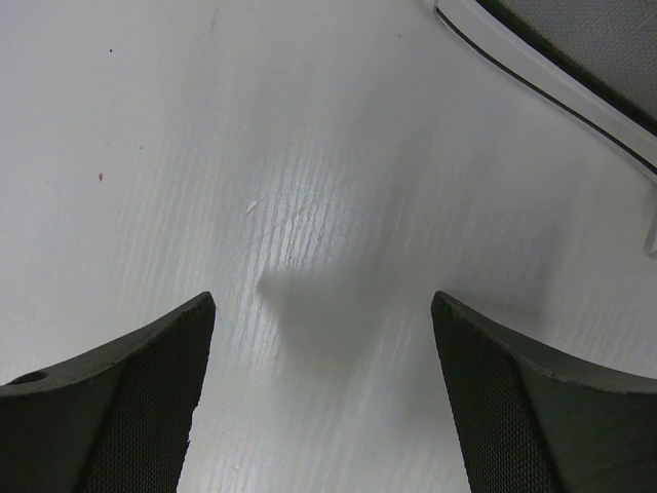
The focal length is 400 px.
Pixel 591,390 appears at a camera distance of 6 centimeters.
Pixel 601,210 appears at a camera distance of 14 centimeters.
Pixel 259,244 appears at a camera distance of 17 centimeters.
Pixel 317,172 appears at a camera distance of 16 centimeters.
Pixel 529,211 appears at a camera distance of 14 centimeters.
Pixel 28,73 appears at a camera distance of 20 centimeters.
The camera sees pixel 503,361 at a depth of 9 centimeters.
